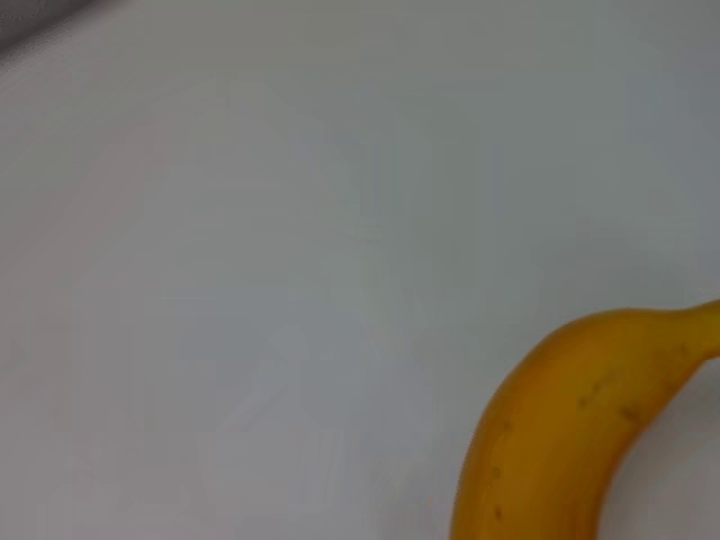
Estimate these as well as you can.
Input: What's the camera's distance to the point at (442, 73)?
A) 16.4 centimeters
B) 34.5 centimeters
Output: B
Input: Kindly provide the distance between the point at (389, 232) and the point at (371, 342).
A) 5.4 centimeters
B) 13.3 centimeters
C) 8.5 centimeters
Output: A
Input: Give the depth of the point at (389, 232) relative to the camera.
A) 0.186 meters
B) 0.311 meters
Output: B
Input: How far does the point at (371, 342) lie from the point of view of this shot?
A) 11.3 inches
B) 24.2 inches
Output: A
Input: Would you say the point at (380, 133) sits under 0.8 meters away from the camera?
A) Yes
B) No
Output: A
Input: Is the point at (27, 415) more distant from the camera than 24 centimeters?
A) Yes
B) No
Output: A
